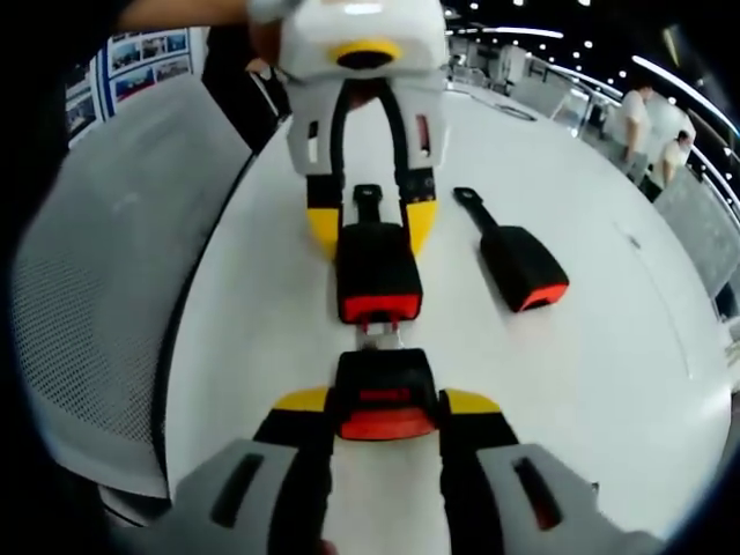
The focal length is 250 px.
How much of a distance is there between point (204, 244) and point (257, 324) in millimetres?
137

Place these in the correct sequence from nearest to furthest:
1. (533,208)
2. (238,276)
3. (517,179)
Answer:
(238,276) → (533,208) → (517,179)

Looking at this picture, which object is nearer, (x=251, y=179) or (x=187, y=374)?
(x=187, y=374)

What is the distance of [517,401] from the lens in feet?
0.412

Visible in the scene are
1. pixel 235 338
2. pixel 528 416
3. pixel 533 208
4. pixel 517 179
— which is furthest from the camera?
pixel 517 179

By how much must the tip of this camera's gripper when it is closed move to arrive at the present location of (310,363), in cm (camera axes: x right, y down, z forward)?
(-4.6, -1.3, 1.5)

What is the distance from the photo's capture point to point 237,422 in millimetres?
114

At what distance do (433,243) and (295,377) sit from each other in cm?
14.9

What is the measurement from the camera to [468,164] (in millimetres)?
303

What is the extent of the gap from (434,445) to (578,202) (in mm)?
402

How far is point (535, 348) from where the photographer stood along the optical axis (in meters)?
0.147

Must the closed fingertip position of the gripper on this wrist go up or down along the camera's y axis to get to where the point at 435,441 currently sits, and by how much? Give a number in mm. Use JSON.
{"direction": "down", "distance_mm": 27}

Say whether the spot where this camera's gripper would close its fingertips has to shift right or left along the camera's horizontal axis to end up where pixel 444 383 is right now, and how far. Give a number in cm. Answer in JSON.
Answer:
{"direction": "right", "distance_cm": 3.6}

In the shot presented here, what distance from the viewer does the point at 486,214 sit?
22.0cm

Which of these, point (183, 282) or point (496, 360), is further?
point (183, 282)

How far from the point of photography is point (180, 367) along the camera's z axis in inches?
5.06

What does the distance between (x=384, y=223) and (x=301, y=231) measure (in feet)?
0.258

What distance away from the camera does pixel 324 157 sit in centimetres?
13.0

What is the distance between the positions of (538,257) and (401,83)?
152 mm

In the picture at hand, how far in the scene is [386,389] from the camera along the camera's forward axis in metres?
0.105

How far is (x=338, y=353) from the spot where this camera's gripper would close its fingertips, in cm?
4.0

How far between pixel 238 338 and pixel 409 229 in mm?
140

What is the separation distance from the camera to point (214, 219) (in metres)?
0.233

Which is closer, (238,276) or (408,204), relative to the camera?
(408,204)

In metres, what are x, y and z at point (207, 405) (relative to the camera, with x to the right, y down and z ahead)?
(-0.112, 0.080, 0.117)

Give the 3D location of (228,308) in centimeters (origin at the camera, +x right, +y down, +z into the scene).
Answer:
(-11.4, 1.9, 16.0)

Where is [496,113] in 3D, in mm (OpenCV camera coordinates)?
(381, -548, 582)
